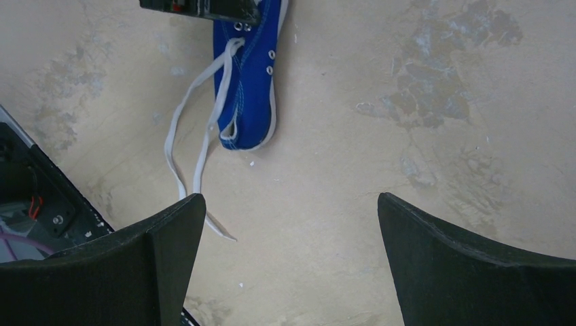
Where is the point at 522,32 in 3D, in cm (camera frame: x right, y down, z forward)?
(22.4, -13.2, 28.4)

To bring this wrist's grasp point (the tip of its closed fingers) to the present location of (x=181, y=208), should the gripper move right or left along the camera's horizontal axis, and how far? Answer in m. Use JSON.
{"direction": "left", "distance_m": 0.044}

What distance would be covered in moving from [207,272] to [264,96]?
0.252 meters

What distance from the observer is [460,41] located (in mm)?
299

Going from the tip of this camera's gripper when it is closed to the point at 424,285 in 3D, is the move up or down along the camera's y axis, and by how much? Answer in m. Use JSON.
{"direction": "down", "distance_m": 0.024}

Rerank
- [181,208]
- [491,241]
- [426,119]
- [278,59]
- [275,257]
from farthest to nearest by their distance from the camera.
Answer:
[275,257]
[278,59]
[426,119]
[181,208]
[491,241]

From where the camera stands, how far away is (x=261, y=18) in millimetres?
311

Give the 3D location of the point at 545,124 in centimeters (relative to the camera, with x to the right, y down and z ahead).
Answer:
(24.9, -4.3, 28.8)

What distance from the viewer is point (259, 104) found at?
1.055 ft

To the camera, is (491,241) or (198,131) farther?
(198,131)

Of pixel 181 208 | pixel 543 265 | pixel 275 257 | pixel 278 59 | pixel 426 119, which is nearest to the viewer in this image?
pixel 543 265

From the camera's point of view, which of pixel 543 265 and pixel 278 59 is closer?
pixel 543 265

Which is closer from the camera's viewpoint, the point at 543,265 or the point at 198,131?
the point at 543,265

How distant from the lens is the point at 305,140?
350 millimetres

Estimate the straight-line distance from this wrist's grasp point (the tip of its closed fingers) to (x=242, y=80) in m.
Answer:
0.205

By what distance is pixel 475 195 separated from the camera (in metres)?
0.311

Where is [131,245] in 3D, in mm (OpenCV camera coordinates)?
(-46, 22, 83)

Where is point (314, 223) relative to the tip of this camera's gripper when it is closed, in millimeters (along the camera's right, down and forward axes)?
(27, 52, 209)

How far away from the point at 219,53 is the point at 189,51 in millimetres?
77

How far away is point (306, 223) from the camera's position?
14.24 inches

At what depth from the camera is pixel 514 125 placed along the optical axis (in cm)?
29.5

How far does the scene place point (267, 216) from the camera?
0.374 metres

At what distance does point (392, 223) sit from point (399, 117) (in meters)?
0.220

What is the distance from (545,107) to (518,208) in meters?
0.104

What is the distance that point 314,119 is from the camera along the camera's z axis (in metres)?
0.344

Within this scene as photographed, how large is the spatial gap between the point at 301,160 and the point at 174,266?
9.97 inches

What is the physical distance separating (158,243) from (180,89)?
330mm
